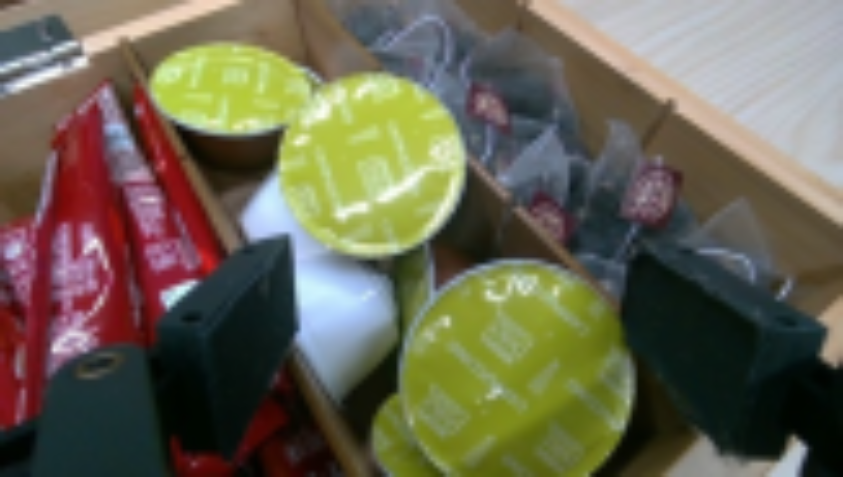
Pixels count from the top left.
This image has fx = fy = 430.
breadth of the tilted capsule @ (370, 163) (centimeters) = 5.3
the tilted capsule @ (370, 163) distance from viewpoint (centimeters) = 12.3
